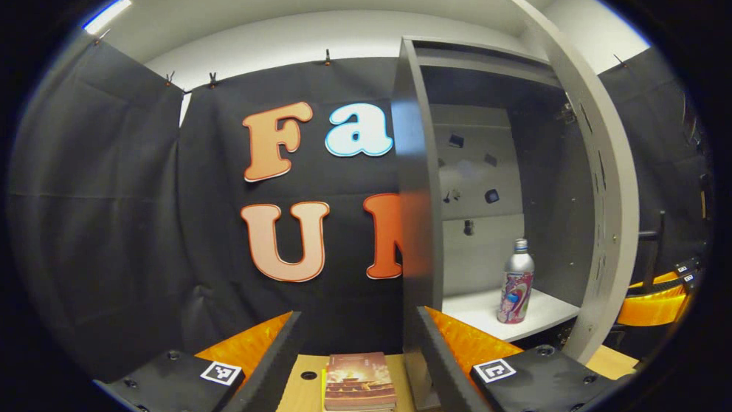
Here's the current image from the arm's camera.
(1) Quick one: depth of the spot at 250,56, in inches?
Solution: ~44.2 inches
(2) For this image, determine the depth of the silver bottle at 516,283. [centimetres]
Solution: ~38.4 centimetres
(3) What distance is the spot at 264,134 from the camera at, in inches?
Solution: ~31.5 inches
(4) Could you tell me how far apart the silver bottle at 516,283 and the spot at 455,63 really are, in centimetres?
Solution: ~51.4 centimetres
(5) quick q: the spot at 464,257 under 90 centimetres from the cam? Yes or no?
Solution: Yes
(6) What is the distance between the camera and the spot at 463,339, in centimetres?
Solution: ~10.2 centimetres
